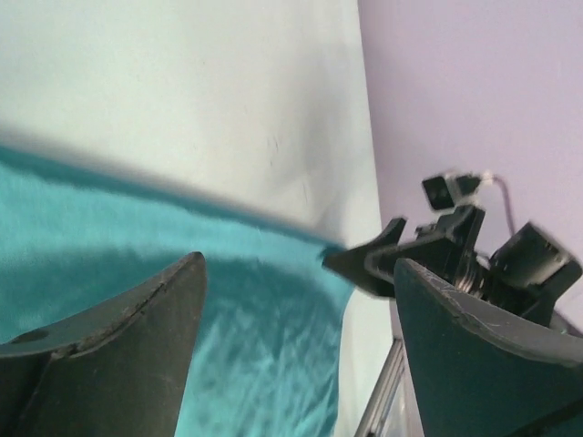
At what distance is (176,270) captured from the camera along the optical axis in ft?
0.415

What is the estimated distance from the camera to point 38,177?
0.184 meters

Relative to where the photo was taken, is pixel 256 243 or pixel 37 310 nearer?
pixel 37 310

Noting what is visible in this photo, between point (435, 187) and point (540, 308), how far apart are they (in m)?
0.164

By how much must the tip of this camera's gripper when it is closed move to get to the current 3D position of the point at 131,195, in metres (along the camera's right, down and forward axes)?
(-0.095, -0.032, 0.078)

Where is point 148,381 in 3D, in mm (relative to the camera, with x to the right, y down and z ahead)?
(-35, 40, 96)

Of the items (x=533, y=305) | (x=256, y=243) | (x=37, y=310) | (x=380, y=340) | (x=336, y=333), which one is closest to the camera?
(x=37, y=310)

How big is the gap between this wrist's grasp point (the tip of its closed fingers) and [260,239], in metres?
0.190

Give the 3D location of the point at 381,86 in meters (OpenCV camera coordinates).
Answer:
(0.143, -0.211, 0.619)

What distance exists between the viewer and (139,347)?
9.2 cm

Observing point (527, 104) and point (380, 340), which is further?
point (380, 340)

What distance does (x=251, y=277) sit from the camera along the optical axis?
0.333 m

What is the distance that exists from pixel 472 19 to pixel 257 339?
1.666 feet

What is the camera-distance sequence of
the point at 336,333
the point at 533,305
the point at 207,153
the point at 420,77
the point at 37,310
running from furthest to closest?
the point at 420,77 > the point at 336,333 > the point at 533,305 > the point at 207,153 > the point at 37,310

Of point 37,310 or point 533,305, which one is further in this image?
point 533,305

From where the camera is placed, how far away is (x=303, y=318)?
0.418m

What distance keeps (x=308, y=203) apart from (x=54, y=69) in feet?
0.901

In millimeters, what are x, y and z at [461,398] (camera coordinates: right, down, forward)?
(39, 41, 87)

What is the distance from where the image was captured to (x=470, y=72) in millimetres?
555

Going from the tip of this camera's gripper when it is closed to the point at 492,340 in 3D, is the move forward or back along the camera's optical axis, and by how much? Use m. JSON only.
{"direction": "back", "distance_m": 0.077}

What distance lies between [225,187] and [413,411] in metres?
0.754

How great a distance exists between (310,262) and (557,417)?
1.218 feet

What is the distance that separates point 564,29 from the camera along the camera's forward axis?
0.488 meters

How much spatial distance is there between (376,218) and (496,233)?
0.195 metres

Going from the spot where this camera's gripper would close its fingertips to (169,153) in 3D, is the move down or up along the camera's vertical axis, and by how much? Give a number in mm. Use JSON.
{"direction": "up", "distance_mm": 60}

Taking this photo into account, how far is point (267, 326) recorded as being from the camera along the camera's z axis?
356 mm

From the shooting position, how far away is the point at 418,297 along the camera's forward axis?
118 millimetres
